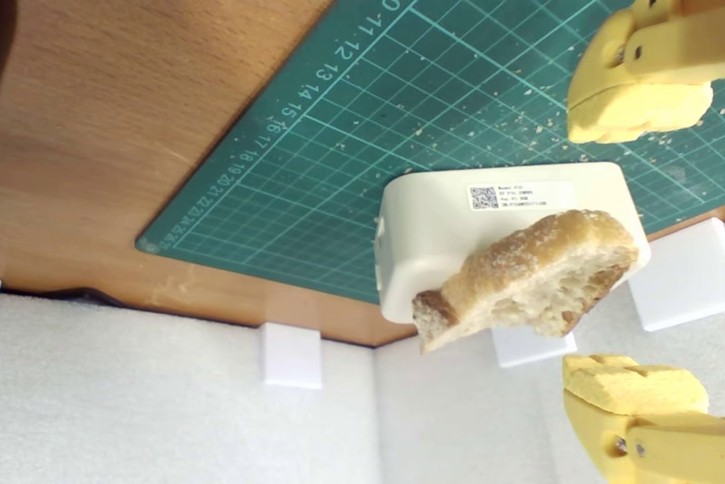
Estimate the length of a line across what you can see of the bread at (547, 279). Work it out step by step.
Actual size ≈ 13.6 cm
Edge pixels: (421, 343), (631, 237)
Apparent size = √((631 − 421)² + (343 − 237)²) = 235 px
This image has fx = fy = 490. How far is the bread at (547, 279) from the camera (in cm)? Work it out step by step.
Distance from the camera = focal length × actual size / apparent size = 490 × 13.6 / 235 = 28.4 cm
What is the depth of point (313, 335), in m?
0.603
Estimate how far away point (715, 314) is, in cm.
37.2
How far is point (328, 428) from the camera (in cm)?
58.2
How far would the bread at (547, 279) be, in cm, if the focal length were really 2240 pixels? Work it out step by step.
Distance from the camera = focal length × actual size / apparent size = 2240 × 13.6 / 235 = 129.6 cm
